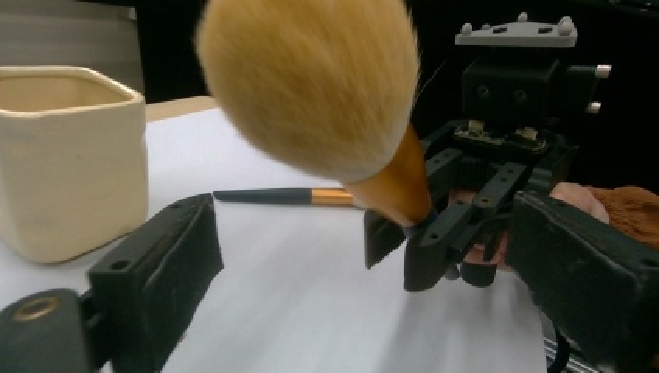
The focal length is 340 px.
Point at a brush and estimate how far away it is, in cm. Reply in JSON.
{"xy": [310, 61], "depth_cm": 5.3}
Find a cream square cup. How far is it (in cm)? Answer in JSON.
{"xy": [73, 177], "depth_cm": 20.1}
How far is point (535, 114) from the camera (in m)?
0.176
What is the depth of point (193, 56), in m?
1.251
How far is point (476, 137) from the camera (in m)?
0.192
